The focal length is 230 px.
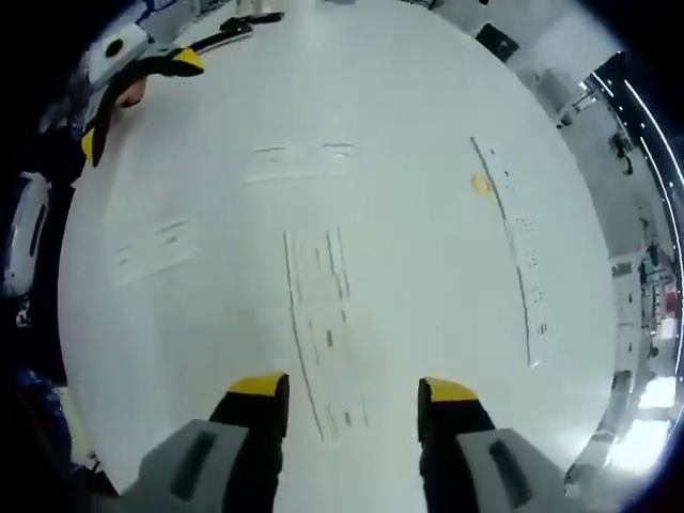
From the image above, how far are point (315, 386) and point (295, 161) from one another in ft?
0.550

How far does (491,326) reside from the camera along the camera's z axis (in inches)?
6.61

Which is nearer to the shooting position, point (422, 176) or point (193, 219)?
point (193, 219)

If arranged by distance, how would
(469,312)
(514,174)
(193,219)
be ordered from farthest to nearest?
(514,174)
(469,312)
(193,219)

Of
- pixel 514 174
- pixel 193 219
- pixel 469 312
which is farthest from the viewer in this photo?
pixel 514 174

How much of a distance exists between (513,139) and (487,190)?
176 millimetres

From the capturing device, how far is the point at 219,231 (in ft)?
0.464

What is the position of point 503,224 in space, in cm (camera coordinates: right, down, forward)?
(16.2, -5.0, 19.3)

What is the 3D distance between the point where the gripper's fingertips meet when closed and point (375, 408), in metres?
0.043

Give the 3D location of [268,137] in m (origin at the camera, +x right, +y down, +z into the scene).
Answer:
(-0.071, -0.118, 0.162)

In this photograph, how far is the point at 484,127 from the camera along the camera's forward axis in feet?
0.743

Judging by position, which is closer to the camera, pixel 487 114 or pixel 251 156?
pixel 251 156

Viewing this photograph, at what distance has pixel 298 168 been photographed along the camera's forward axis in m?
0.161

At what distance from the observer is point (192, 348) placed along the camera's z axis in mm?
122

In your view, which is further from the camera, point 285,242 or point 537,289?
point 537,289

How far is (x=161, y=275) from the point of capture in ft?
0.414

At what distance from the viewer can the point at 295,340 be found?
13.8cm

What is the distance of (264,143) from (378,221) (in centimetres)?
11.9

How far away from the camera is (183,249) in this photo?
133mm

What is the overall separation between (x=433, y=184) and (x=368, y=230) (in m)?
0.081

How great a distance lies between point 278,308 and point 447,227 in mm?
148

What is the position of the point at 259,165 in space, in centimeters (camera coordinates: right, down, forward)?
(-7.3, -8.6, 15.6)

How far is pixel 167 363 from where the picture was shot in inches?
4.52

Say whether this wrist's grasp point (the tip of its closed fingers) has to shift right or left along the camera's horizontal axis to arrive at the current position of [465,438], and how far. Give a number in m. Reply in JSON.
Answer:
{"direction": "right", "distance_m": 0.029}

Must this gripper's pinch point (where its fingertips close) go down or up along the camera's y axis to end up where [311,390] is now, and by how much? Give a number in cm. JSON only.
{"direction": "down", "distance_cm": 2.3}

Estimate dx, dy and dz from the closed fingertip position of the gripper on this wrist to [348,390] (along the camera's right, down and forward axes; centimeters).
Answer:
(-1.2, 2.5, 1.0)
